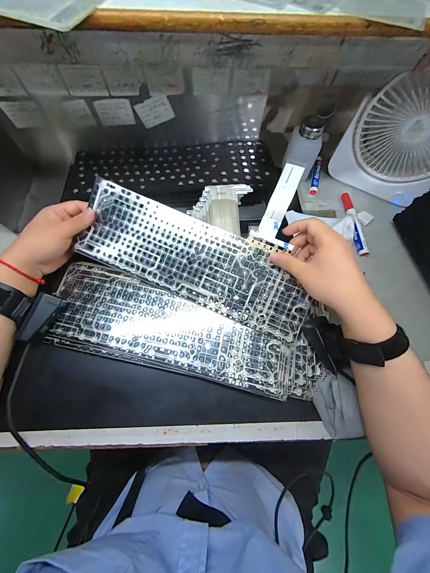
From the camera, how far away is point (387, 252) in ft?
1.248

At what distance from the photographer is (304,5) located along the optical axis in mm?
189

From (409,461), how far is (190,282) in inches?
12.76

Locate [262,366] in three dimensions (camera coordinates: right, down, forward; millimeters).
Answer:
(66, 112, 294)

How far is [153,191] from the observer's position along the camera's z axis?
1.265ft

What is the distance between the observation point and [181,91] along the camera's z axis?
0.353m

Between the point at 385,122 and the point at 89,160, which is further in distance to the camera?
the point at 89,160

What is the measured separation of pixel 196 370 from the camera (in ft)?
0.954

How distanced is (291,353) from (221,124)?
43.5cm

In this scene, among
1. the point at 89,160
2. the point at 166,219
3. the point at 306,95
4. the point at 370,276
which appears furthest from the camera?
the point at 306,95

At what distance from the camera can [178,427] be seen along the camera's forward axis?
280mm

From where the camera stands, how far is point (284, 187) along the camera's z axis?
0.298m

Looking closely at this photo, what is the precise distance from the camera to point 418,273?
0.364 metres

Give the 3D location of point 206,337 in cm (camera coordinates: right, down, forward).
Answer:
(-1.3, 7.4, 30.7)

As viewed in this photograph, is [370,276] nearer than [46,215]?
No

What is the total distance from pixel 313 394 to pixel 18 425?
0.385 metres

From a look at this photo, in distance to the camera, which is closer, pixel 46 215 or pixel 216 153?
pixel 46 215

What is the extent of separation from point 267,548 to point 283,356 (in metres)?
0.199

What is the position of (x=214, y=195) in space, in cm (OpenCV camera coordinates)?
(0.0, -15.7, 36.7)

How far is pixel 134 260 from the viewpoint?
330 millimetres

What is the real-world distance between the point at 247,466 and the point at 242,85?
27.01 inches

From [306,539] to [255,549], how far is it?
27.1 centimetres

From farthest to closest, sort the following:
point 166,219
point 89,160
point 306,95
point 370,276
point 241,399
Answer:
point 306,95
point 89,160
point 370,276
point 166,219
point 241,399
